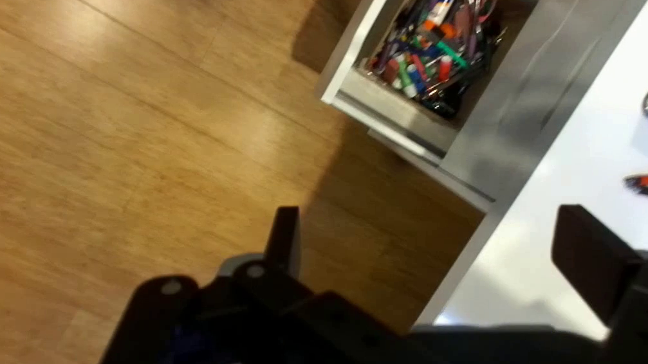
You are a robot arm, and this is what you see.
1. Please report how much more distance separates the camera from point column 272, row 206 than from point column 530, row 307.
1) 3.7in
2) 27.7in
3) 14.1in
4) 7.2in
2)
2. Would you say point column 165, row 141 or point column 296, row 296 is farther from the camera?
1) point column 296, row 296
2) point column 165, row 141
2)
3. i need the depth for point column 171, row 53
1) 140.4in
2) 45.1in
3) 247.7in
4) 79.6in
2)
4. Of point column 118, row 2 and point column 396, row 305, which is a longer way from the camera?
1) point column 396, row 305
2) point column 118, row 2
1)
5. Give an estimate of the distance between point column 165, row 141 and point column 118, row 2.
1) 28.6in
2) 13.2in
2)
